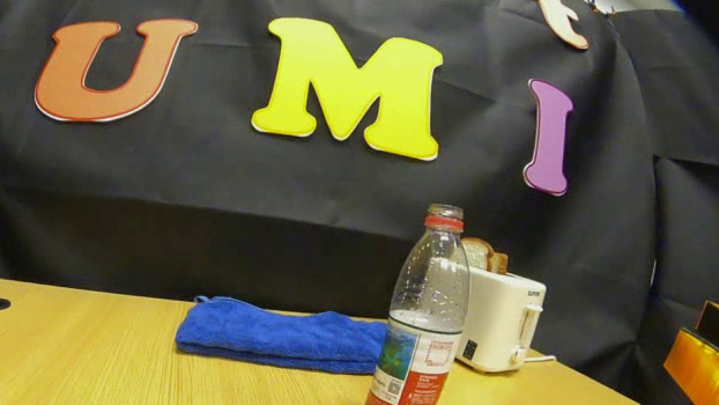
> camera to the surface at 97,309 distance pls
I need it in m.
around 0.398 metres
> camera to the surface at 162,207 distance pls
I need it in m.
around 0.511 metres
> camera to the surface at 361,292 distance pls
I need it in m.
around 0.615 metres
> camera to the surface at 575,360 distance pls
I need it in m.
around 0.763 metres
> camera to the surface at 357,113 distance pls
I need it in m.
around 0.640 metres
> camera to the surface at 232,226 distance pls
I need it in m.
around 0.545 metres
